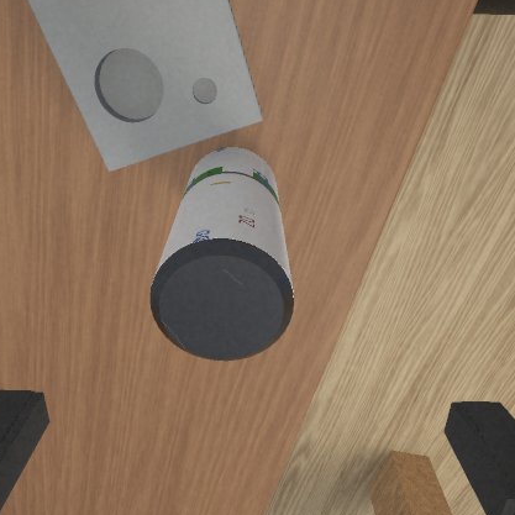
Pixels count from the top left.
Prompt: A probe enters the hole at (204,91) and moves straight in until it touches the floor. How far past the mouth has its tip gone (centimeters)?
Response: 0.4

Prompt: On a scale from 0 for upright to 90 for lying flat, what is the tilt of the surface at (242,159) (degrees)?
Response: 0

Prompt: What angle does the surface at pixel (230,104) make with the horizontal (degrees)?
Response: 0

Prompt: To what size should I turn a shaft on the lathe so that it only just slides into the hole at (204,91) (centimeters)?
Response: 1.3

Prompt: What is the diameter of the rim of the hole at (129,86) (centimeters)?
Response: 3.5

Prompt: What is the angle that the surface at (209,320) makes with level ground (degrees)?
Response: 0

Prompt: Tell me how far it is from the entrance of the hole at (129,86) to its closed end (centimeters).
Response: 1.0

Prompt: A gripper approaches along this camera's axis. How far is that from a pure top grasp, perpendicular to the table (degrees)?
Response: 27

